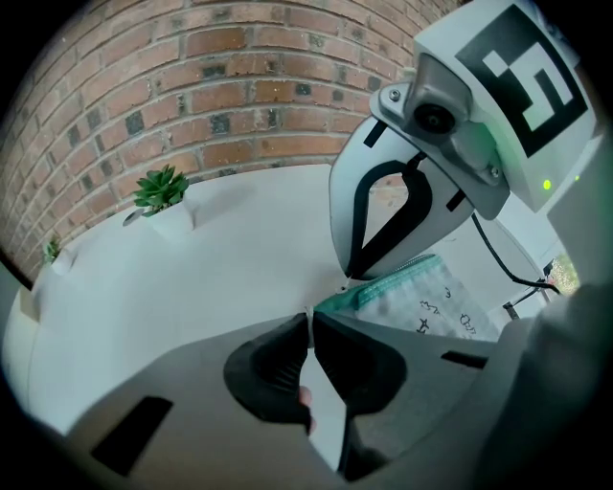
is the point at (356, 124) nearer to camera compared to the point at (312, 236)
no

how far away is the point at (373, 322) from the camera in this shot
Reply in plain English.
It's roughly 91 mm from the lens.

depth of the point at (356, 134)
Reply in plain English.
73 mm, roughly.

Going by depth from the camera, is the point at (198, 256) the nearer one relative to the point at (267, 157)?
yes

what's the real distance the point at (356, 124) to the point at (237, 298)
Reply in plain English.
About 464 mm.

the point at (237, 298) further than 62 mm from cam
yes

